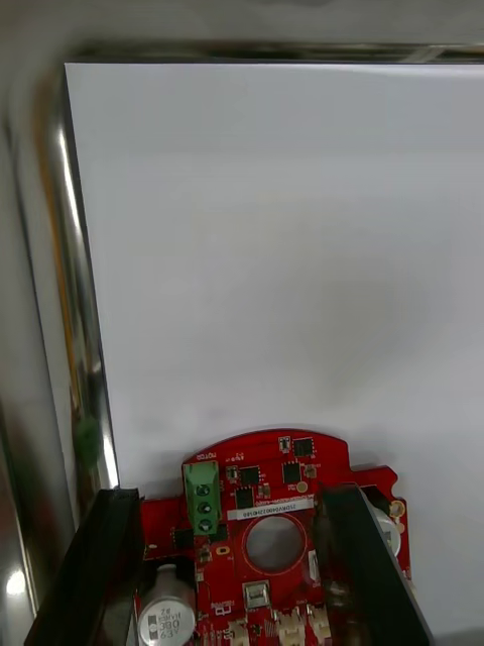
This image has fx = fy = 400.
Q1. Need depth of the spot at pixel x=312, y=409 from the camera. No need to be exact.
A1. 0.13 m

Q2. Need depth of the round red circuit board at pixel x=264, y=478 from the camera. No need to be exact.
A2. 0.13 m

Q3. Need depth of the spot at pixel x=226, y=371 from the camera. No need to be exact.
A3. 0.12 m

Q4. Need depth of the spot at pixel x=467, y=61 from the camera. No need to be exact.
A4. 0.11 m

